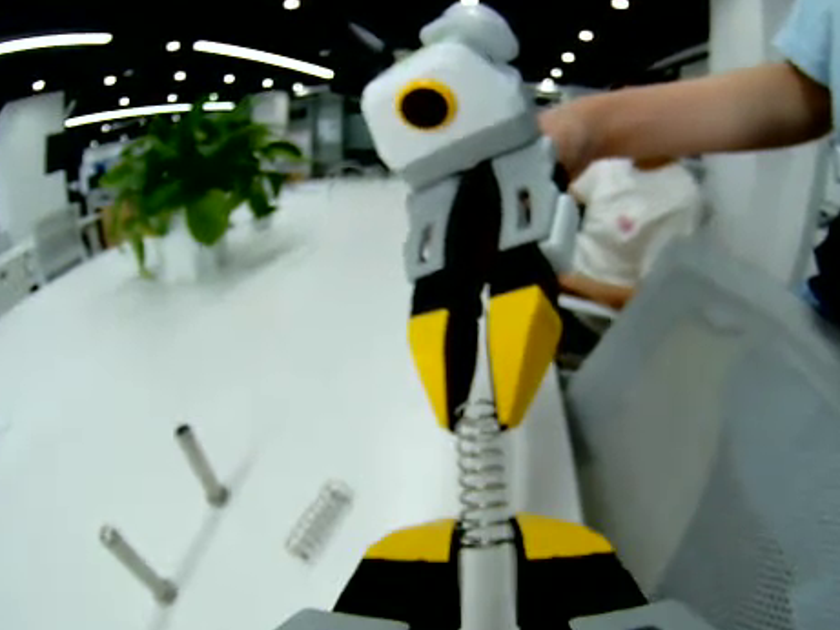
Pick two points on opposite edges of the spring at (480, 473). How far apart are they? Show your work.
True size ≈ 1.6 cm
Endpoints: (458, 475), (505, 471)
Size in pixels = √((505 - 458)² + (475 - 471)²) = 47 px
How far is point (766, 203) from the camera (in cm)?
140.5
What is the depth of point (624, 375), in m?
0.262
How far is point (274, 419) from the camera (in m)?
0.260
